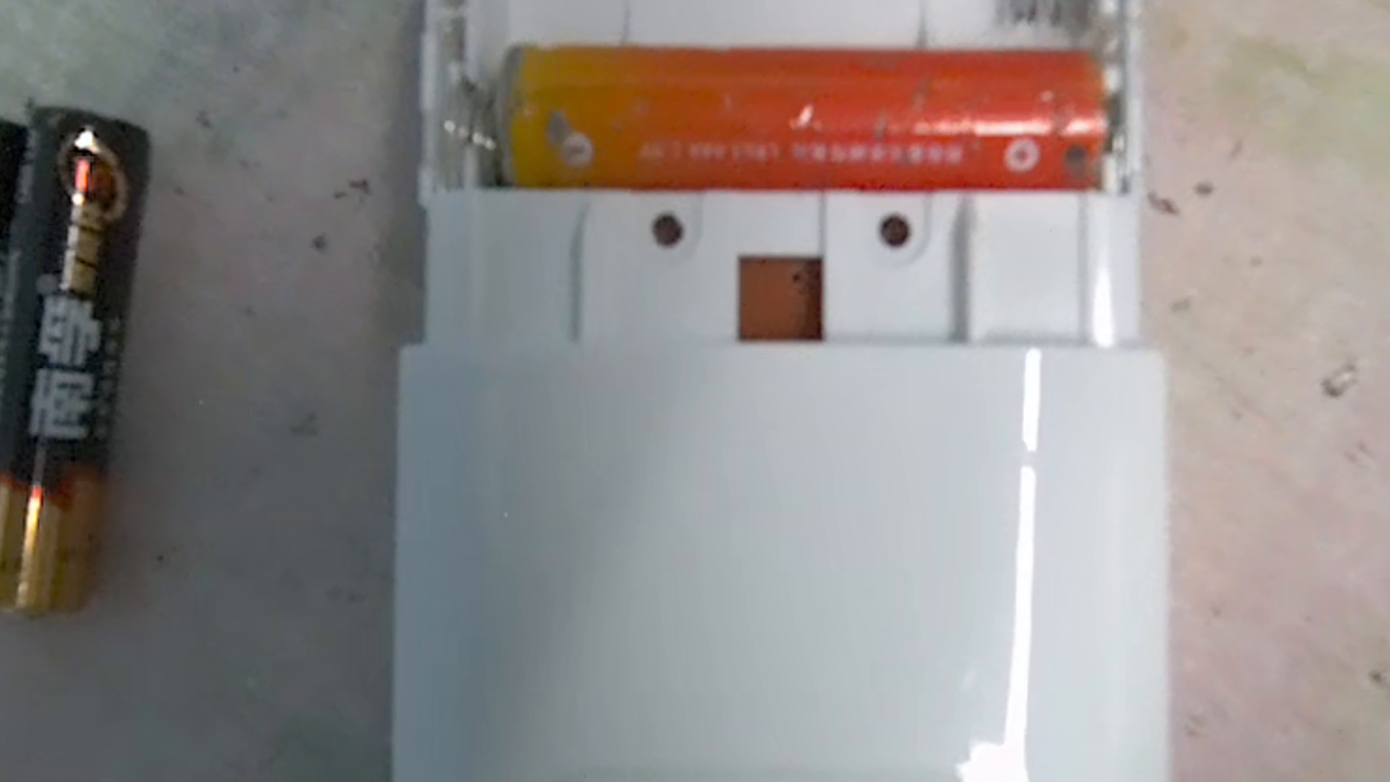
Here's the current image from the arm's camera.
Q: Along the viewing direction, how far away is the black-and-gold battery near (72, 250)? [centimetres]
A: 11.6 centimetres.
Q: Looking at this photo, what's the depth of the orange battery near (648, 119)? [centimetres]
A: 9.1 centimetres.
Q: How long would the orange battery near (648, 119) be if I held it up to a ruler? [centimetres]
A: 4.4 centimetres.
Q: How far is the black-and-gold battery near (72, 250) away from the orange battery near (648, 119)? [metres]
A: 0.061 metres.
